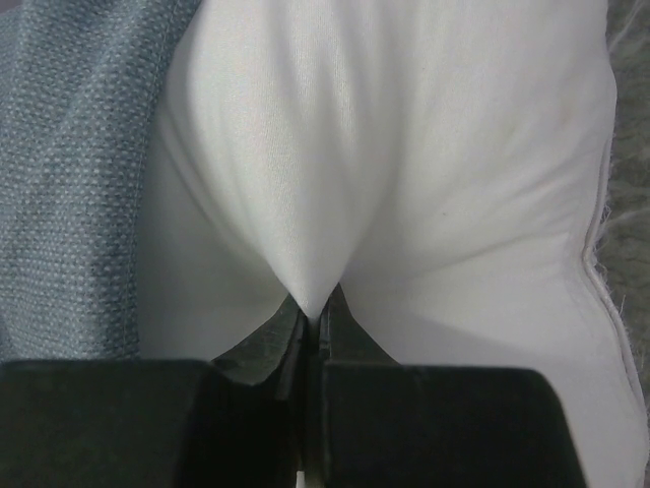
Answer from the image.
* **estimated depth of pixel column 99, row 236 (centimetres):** 13.0
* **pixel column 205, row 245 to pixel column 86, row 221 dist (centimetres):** 4.4
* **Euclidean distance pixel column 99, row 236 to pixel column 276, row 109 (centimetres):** 7.3
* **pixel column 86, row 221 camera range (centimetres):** 13.0
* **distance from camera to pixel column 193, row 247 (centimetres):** 16.1
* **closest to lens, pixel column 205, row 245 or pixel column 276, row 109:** pixel column 276, row 109
